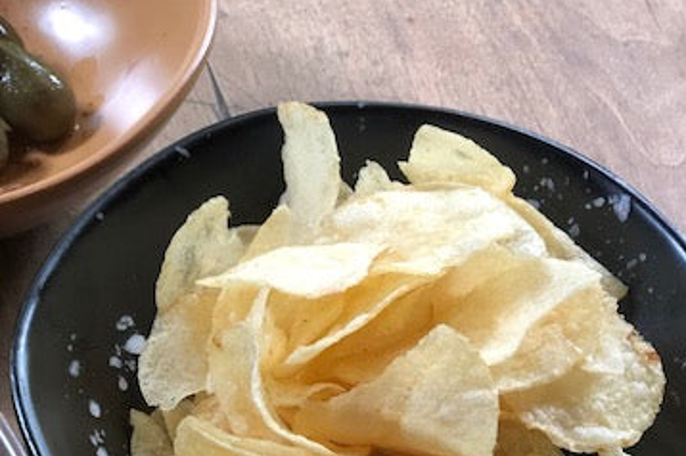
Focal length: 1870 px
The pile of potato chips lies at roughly 0.388 m from the camera.
